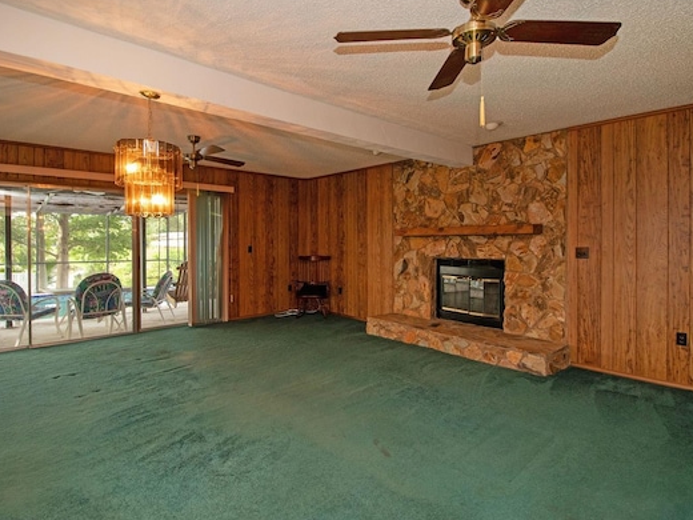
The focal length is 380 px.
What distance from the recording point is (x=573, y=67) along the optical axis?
8.81ft

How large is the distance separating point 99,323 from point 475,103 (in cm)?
624

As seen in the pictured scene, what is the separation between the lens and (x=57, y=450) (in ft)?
8.04

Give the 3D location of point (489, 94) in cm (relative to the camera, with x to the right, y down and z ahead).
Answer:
(119, -138, 316)

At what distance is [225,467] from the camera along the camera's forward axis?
2289 millimetres

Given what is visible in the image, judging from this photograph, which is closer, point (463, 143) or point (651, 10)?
point (651, 10)

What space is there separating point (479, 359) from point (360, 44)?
342cm

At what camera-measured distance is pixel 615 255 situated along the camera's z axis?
156 inches

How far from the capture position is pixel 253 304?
6710mm

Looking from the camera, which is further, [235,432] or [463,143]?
[463,143]

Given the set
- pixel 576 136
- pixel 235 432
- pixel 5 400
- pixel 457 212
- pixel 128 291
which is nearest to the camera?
pixel 235 432

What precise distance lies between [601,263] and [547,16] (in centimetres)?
284

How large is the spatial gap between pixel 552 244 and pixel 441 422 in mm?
2552

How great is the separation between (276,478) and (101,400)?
196 cm

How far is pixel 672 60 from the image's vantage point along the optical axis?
102 inches

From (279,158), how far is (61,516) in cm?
460

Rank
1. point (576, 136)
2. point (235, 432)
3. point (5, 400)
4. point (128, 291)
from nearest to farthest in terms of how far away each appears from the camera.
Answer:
point (235, 432)
point (5, 400)
point (576, 136)
point (128, 291)

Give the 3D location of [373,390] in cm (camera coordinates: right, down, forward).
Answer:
(24, 118, 349)

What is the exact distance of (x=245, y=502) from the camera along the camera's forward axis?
1995 millimetres

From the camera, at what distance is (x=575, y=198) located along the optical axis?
13.7 ft

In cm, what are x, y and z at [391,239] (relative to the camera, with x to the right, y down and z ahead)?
(70, -33, 599)

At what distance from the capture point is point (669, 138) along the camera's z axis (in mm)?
3602

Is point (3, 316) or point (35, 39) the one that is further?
point (3, 316)
